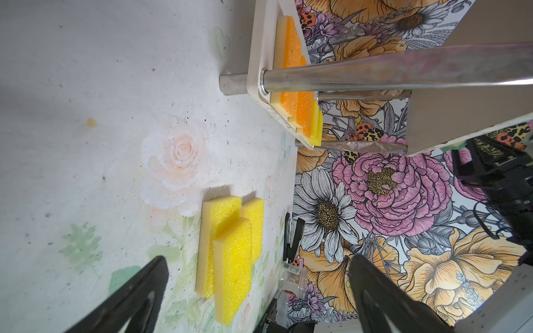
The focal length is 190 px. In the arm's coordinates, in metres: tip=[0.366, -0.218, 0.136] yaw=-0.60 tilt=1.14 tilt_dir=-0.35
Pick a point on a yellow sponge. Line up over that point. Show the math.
Yellow sponge: pixel (221, 209)
Going straight down, the gripper lands at: (112, 211)
Error right in the picture ≈ 0.112 m
Error up in the picture ≈ -0.047 m
Picture right, in the arm's axes = (cos(yaw), sin(yaw)) = (cos(-0.60), sin(-0.60)) = (0.825, -0.565)
Picture up, in the arm's axes = (-sin(yaw), cos(yaw)) = (0.565, 0.825)
Move = error right × picture right + error up × picture up = 0.112 × (0.825, -0.565) + (-0.047) × (0.565, 0.825) = (0.066, -0.102) m
Target = tip + move = (0.366, -0.218) + (0.066, -0.102) = (0.432, -0.320) m
Distance to move = √(0.066² + (-0.102)²) = 0.121 m
Lined up already (within 0.02 m)? 0.121 ≥ 0.02, so no
